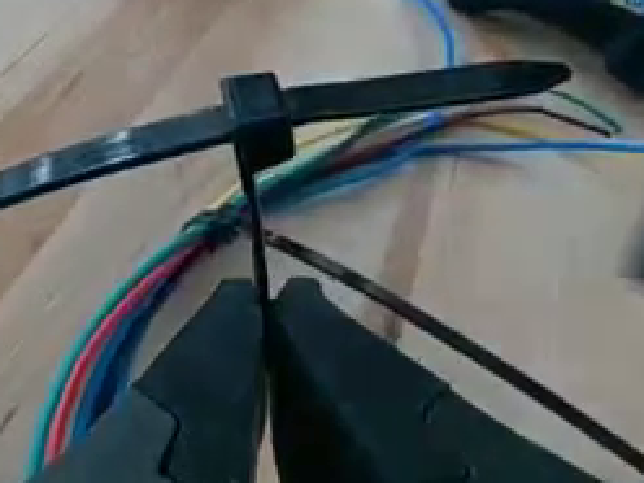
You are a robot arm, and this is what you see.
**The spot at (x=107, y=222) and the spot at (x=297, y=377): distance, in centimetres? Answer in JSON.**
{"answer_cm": 13.0}

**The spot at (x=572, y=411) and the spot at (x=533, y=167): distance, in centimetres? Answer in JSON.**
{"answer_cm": 10.5}

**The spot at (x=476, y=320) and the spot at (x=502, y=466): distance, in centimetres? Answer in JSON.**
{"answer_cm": 18.0}

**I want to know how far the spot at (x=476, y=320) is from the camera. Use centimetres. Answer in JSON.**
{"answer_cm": 24.2}

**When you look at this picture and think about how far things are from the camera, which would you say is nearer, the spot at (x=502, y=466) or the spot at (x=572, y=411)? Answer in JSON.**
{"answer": "spot at (x=502, y=466)"}

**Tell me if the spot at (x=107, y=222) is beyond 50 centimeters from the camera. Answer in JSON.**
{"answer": false}

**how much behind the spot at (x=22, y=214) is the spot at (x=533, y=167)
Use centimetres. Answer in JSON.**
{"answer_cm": 12.0}

